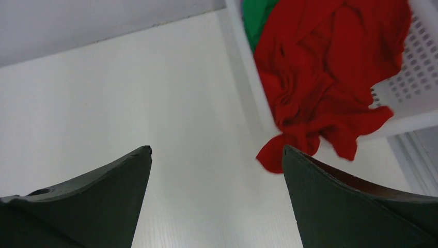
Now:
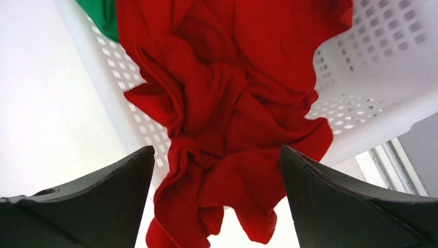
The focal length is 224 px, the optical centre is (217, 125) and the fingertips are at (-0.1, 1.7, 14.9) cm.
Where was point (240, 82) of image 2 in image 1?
[328, 81]
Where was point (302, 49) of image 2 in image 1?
[365, 79]
